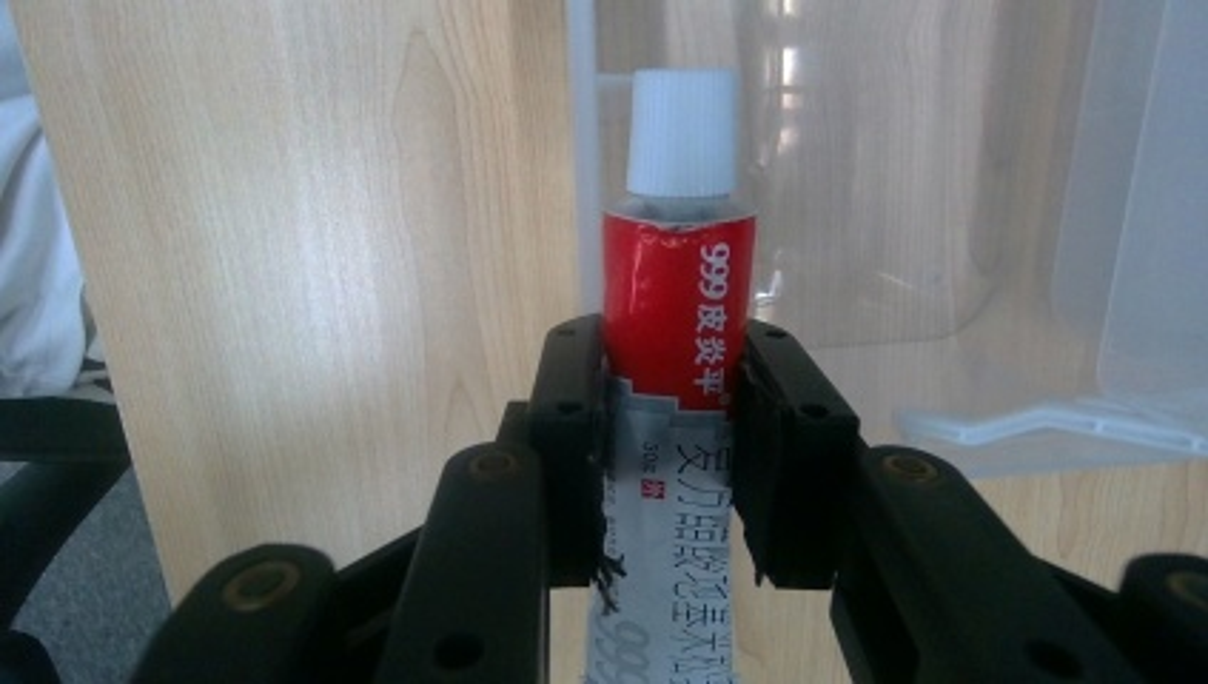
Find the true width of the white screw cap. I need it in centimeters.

1.4 cm.

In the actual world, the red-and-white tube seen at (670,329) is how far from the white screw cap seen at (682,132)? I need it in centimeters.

2.6 cm.

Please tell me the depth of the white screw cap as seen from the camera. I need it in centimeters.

8.3 cm.

